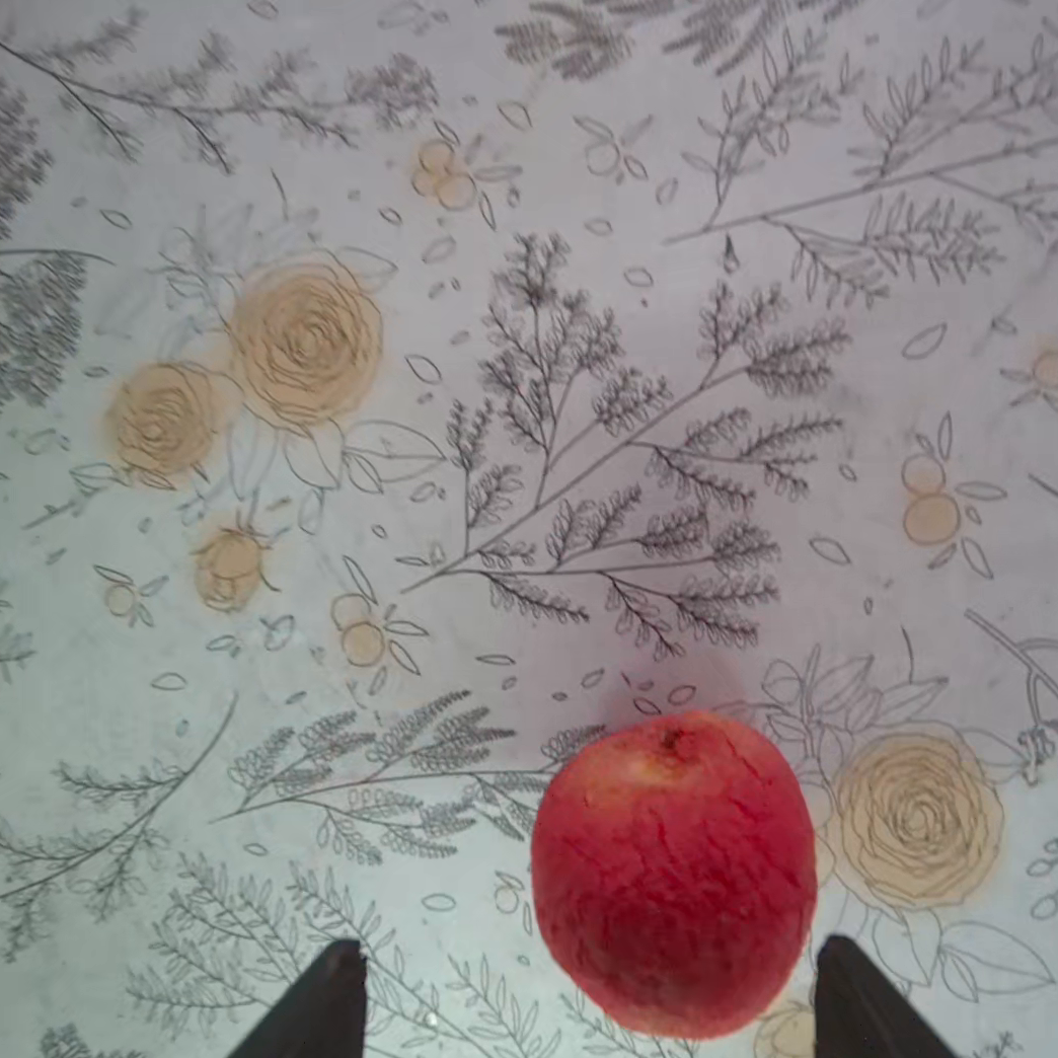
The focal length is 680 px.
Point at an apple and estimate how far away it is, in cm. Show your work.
Position in the image: (674, 872)
Endpoints: (533, 885), (815, 868)
Size in pixels = sqrt((815 - 533)**2 + (885 - 868)**2) = 283 px
True size ~ 4.7 cm
Distance = focal length * true size / size in pixels = 680 * 4.7 / 283 = 11.3 cm
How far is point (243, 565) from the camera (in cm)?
17.0
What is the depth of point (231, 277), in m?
0.173
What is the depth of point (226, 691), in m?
0.170
